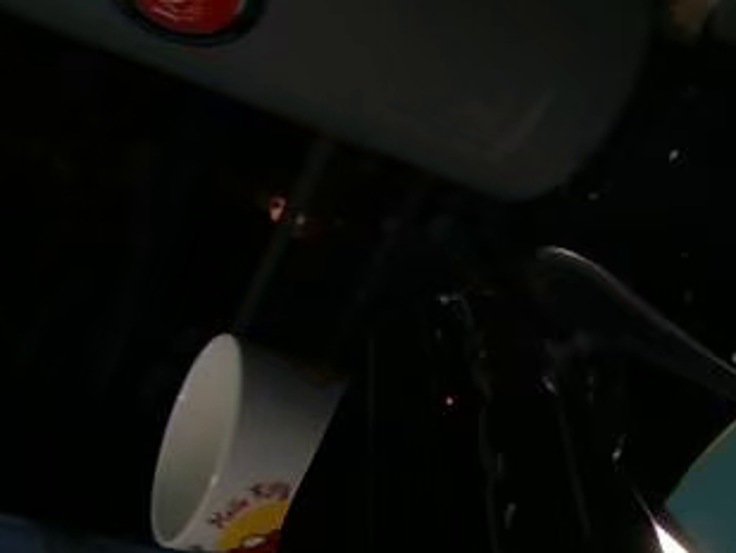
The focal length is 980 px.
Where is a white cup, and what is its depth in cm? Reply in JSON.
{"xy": [251, 418], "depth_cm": 35.6}
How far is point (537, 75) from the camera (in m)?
0.335
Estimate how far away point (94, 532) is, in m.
0.432
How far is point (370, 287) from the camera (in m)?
0.473
